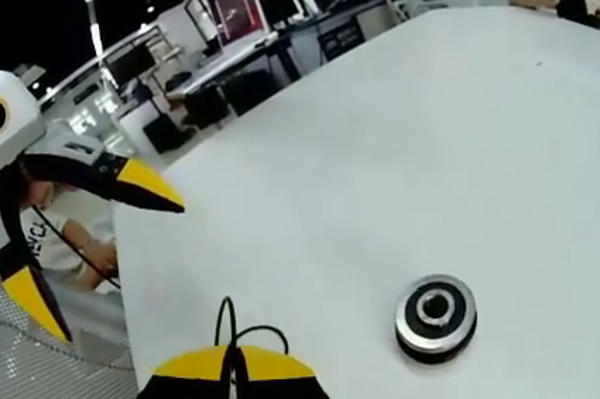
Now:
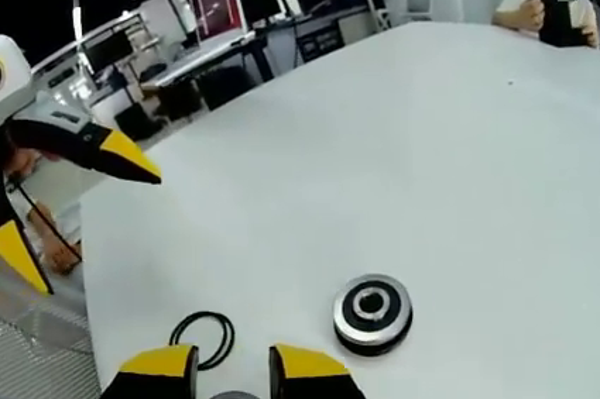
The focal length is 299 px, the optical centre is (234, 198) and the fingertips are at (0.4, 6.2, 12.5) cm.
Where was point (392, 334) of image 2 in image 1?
[458, 339]
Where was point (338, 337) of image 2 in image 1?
[401, 346]
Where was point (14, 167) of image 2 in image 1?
[32, 200]
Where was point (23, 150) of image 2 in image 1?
[38, 183]
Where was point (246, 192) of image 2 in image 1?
[285, 199]
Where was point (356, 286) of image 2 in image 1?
[418, 289]
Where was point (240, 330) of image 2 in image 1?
[293, 342]
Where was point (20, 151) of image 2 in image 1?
[36, 184]
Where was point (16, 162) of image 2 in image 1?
[33, 195]
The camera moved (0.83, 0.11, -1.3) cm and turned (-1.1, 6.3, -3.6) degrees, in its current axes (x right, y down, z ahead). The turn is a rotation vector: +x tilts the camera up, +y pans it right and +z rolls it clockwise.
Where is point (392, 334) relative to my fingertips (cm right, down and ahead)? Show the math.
Match in image 1: (458, 339)
Lens distortion: too large to triangulate
Depth by eye: about 11.6 cm
Right of the camera: about 7.5 cm
Down from the camera: about 6.4 cm
Offset = (right, down, depth) - fingertips = (7.5, 6.4, 11.6) - (0.4, 6.2, 12.5) = (7.1, 0.2, -0.9) cm
Between the fingers? no
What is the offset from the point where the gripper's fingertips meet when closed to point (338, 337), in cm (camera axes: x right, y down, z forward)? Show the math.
Match in image 1: (401, 346)
Lens distortion: too large to triangulate
Depth by eye: about 13.7 cm
Right of the camera: about 5.4 cm
Down from the camera: about 7.3 cm
Offset = (right, down, depth) - fingertips = (5.4, 7.3, 13.7) - (0.4, 6.2, 12.5) = (5.0, 1.1, 1.2) cm
Between the fingers? no
